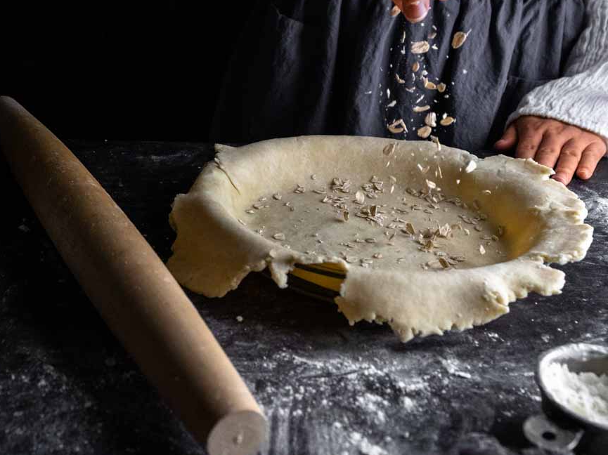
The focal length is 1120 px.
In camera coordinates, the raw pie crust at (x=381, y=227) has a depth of 80.5 cm.
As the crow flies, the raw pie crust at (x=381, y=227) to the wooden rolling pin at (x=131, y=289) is 23.4 cm.
